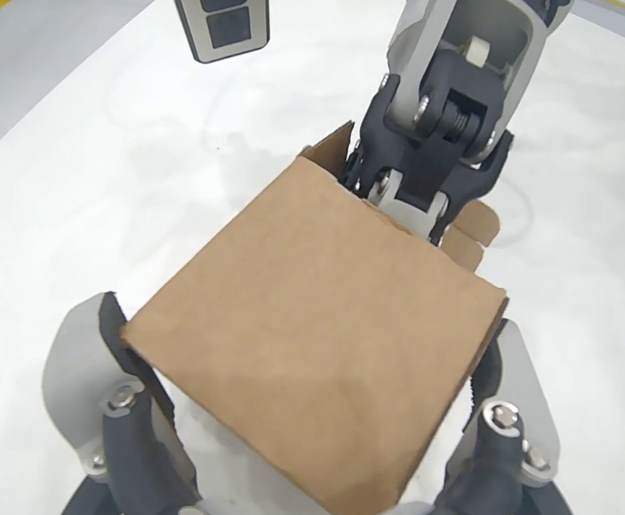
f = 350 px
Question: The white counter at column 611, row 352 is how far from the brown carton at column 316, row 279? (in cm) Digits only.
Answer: 20.7

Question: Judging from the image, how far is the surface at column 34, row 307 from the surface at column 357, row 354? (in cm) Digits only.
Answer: 16.8

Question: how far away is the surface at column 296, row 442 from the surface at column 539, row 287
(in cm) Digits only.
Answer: 19.9

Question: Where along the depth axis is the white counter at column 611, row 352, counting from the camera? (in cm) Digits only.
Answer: 19.1

